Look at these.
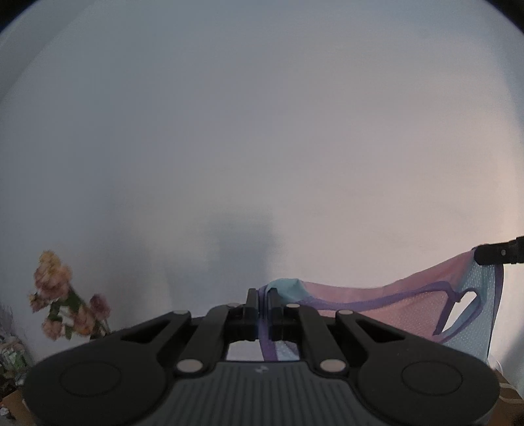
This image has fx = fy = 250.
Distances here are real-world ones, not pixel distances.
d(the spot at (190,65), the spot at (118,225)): 0.52 m
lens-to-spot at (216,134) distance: 0.57 m
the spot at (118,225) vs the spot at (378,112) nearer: The spot at (378,112)
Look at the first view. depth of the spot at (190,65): 0.56 m
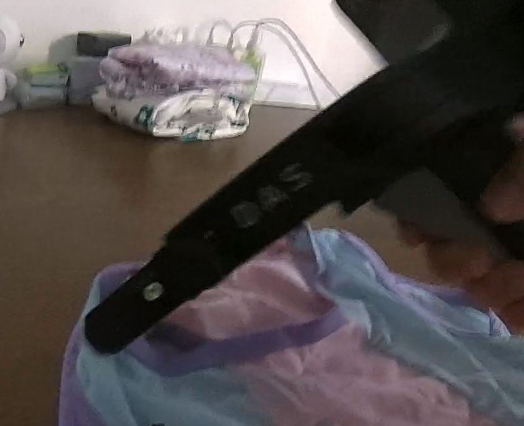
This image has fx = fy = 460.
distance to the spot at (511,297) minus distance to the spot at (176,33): -0.53 m
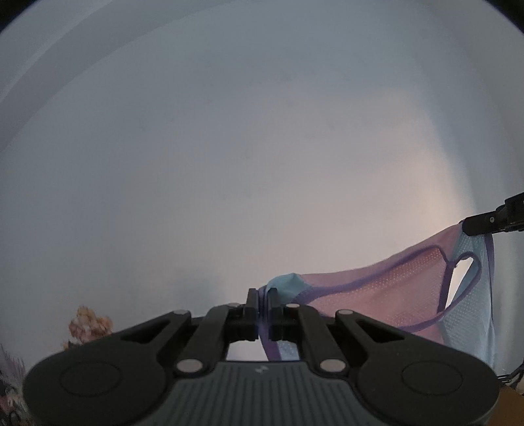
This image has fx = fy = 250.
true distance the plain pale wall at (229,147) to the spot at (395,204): 0.61 m
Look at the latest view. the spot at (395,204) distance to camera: 0.76 m
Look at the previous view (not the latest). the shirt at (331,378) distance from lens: 0.20 m
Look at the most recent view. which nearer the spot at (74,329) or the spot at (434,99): The spot at (74,329)
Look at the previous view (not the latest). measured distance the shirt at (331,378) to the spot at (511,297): 0.09 m
